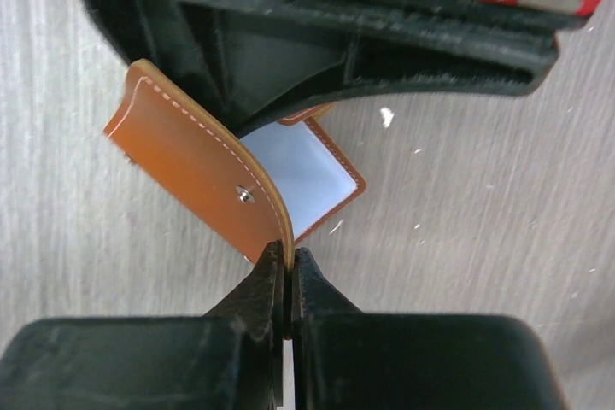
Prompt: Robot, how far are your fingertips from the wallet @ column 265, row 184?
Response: ~4.6 cm.

